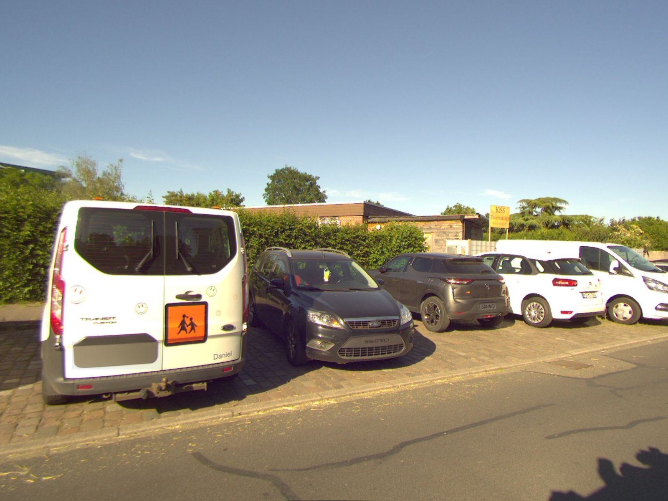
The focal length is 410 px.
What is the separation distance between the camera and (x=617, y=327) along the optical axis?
9344 mm

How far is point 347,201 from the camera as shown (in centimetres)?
1934

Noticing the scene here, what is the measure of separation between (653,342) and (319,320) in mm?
6843

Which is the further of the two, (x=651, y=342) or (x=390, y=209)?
(x=390, y=209)

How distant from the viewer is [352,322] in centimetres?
537

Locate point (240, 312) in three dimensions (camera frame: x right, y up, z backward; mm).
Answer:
(-979, -617, -4280)

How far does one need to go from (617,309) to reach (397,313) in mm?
7548

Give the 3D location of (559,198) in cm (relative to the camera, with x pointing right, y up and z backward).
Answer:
(1728, 384, -3153)

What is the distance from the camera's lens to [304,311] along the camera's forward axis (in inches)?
212

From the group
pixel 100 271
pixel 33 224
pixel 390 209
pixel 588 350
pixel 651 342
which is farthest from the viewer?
pixel 390 209

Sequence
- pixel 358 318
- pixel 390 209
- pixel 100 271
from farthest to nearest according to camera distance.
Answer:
pixel 390 209 → pixel 358 318 → pixel 100 271

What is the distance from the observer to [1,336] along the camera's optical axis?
678cm

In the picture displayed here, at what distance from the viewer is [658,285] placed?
31.6 ft

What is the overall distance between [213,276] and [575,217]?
32.0 metres

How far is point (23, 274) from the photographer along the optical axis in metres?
9.32

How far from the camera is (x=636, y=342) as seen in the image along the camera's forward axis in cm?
807

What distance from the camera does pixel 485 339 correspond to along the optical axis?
7705 mm

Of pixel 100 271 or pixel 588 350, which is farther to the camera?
pixel 588 350

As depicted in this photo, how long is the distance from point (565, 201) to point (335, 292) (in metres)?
31.0

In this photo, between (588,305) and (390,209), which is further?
(390,209)

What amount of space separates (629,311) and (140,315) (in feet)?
35.9

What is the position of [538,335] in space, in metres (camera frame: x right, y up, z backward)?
(4.10, -1.63, -8.22)

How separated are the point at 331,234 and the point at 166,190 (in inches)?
2480
